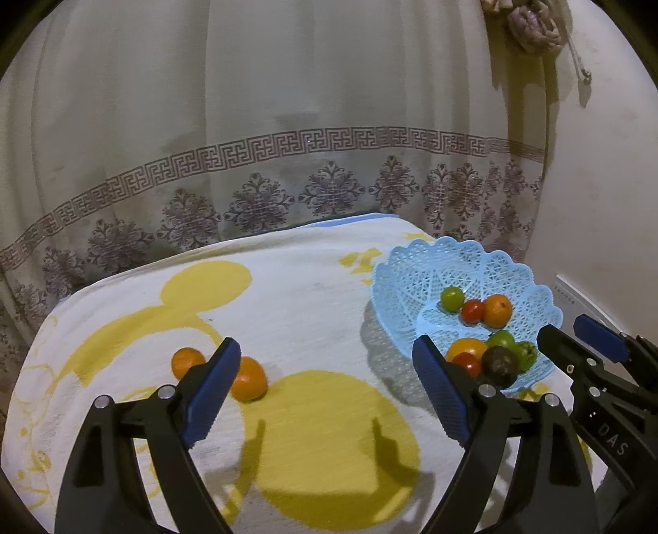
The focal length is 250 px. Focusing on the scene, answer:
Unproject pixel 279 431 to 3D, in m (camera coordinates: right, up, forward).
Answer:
(-0.039, -0.135, 0.178)

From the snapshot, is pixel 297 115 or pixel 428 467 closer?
pixel 428 467

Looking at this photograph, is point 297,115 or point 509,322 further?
point 297,115

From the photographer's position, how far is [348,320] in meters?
0.28

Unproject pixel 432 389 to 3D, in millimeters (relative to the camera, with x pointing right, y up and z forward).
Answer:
(43, -48, 88)

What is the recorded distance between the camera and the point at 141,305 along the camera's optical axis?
0.30 meters

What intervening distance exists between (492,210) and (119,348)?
3.398 feet

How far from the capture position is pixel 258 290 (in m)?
0.33

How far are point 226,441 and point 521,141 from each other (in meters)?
1.04

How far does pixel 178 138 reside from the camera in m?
0.35

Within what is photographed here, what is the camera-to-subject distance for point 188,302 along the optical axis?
31.5 cm

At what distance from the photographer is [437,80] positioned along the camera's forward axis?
360mm

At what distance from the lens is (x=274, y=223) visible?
1.713 feet

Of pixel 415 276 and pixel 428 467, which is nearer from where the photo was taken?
pixel 428 467

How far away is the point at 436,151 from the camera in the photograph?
0.44m

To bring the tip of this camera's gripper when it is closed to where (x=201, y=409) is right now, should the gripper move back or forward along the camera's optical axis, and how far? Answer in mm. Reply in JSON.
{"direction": "back", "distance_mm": 61}

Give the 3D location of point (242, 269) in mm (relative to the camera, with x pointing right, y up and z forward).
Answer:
(-130, 3, 381)

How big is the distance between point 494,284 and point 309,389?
252mm

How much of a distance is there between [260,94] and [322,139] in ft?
0.51

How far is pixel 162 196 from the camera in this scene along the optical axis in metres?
0.40

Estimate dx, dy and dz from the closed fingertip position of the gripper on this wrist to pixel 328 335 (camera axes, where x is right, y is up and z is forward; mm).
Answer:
(2, -34, 131)

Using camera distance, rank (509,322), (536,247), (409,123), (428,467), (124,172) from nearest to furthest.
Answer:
(428,467) → (509,322) → (124,172) → (409,123) → (536,247)

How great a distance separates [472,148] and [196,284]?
626 millimetres

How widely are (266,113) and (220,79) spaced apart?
114 millimetres

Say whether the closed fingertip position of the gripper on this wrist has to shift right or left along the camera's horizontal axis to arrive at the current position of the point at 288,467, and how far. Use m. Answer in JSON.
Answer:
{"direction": "left", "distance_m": 0.029}

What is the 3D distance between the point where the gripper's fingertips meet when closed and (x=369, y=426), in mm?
109

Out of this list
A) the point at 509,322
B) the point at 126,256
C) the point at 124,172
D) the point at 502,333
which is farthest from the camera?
the point at 126,256
